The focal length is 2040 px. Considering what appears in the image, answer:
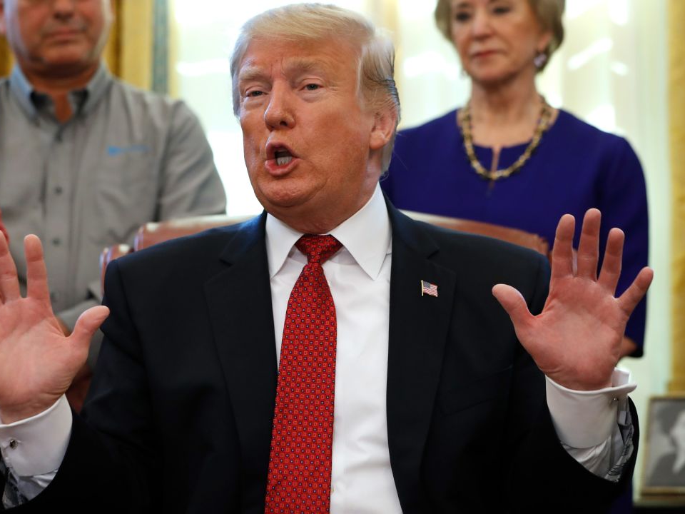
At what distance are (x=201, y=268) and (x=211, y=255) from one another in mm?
49

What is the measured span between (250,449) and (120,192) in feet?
7.31

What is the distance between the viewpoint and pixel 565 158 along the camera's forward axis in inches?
215

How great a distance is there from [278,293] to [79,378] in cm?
106

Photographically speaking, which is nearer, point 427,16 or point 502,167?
point 502,167

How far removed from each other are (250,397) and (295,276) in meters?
0.38

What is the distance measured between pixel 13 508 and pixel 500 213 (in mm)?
2368

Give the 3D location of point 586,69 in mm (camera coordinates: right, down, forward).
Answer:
(968, -742, 8084)

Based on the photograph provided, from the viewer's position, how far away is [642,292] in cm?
313

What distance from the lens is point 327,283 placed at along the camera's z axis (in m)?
3.72

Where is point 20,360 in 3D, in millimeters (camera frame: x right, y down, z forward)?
(-501, 162, 3161)

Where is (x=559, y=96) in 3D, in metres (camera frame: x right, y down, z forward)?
(0.86, -0.64, 8.15)

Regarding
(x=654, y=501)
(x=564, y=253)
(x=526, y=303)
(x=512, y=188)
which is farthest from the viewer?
(x=654, y=501)

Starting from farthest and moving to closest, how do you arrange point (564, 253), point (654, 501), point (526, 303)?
1. point (654, 501)
2. point (526, 303)
3. point (564, 253)

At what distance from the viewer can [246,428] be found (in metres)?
3.47

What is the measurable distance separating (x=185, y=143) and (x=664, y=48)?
2.81 m

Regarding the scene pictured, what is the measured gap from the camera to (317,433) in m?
3.45

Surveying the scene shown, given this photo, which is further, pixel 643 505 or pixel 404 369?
pixel 643 505

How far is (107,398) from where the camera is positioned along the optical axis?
3.60 metres

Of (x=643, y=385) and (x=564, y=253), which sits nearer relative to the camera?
(x=564, y=253)

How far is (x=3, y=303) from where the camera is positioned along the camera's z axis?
3.27 m

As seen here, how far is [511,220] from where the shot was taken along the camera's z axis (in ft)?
17.5

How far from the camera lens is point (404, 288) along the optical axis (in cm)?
373
